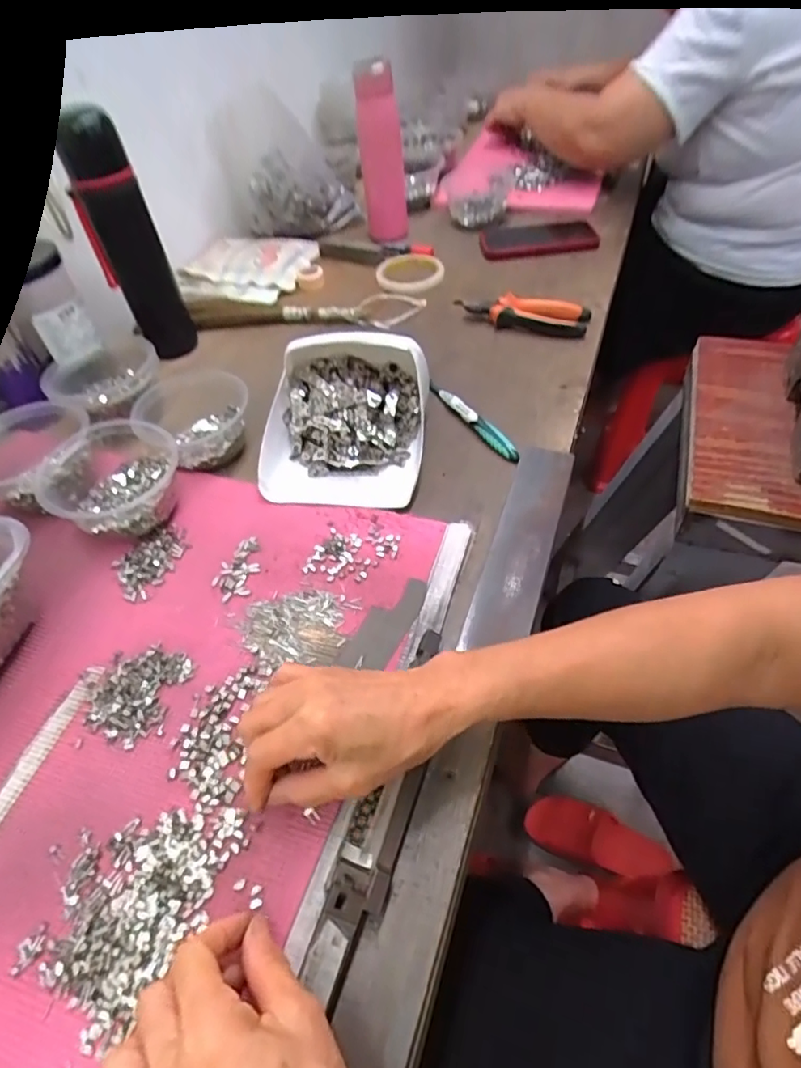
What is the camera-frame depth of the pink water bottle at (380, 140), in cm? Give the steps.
Edge pixels: (371, 59), (389, 244)
True span across the view ≈ 27.8 cm
Apparent span = √((389 − 371)² + (244 − 59)²) = 186 px
Focal length ≈ 570 px
Depth = focal length × true span ÷ apparent span = 570 × 27.8 ÷ 186 = 85.2 cm
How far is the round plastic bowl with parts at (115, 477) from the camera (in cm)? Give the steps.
Edge pixels: (35, 477), (176, 477)
True span across the view ≈ 12.8 cm
Apparent span = 176 − 35 = 141 px
Depth = focal length × true span ÷ apparent span = 570 × 12.8 ÷ 141 = 51.7 cm
